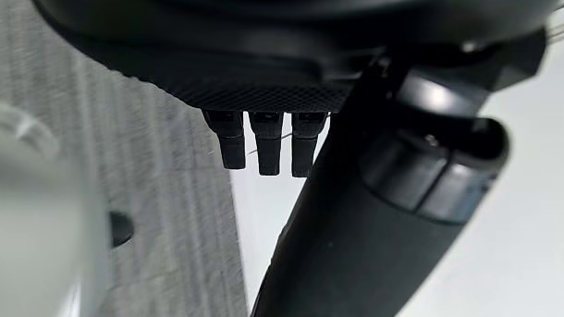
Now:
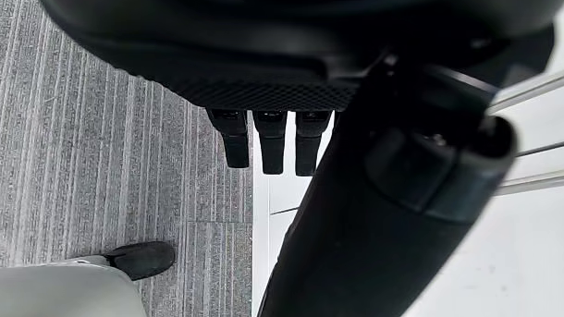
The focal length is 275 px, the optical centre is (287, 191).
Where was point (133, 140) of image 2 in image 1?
[86, 87]
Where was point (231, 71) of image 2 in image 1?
on the gripper
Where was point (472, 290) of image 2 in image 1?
hidden
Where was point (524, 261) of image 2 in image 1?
hidden
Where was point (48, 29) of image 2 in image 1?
out of view
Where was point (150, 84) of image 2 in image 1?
hidden
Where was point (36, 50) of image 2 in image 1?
out of view
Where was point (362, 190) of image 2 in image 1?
on the gripper
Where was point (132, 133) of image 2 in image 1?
[84, 79]
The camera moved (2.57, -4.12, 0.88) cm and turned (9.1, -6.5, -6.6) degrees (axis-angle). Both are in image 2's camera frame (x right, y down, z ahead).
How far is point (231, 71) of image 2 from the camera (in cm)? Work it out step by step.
Same point in image 1: it moves with the camera, so can't triangulate
Estimated depth ≈ 5.2 cm
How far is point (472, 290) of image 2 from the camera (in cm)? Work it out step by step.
Same point in image 1: hidden, so can't triangulate
Estimated depth ≈ 23.2 cm
